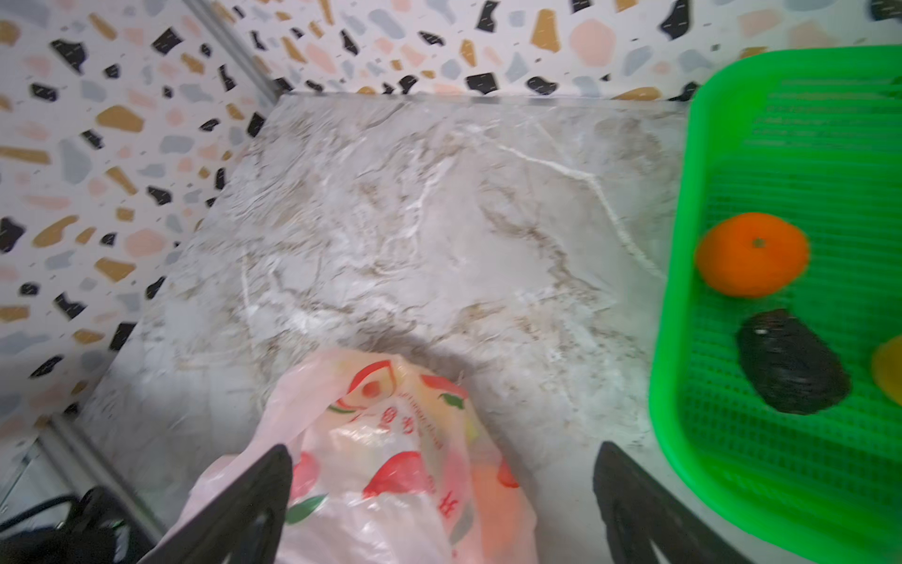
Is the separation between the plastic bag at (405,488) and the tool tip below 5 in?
no
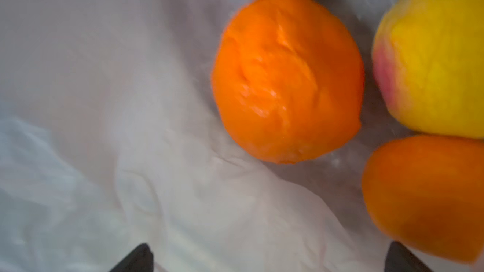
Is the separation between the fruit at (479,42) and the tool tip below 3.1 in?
no
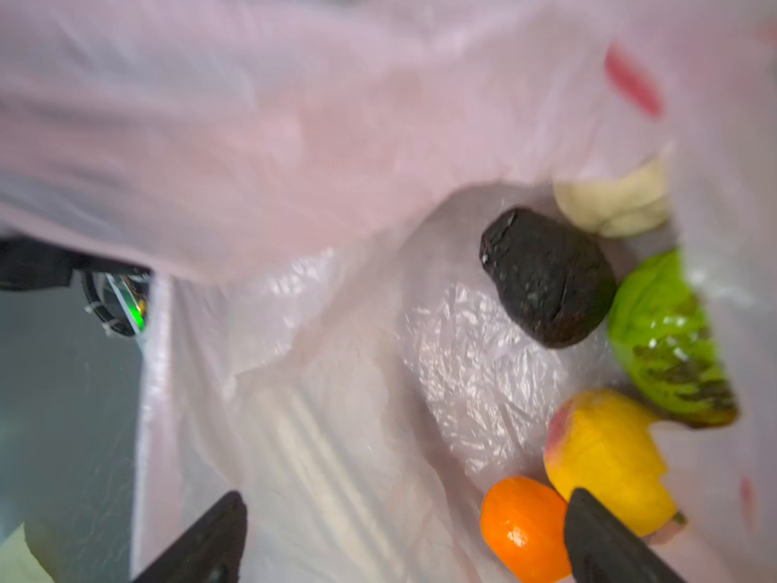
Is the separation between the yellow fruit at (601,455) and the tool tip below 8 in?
yes
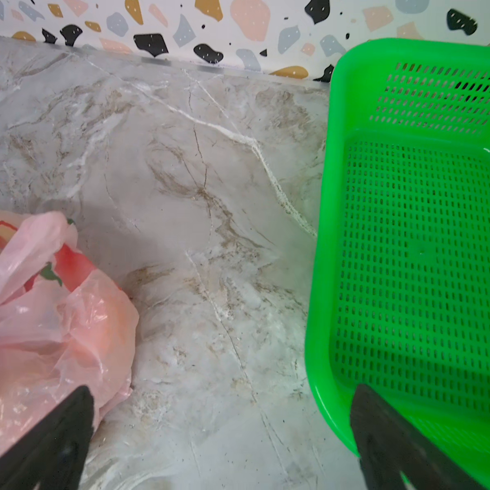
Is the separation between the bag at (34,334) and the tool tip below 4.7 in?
no
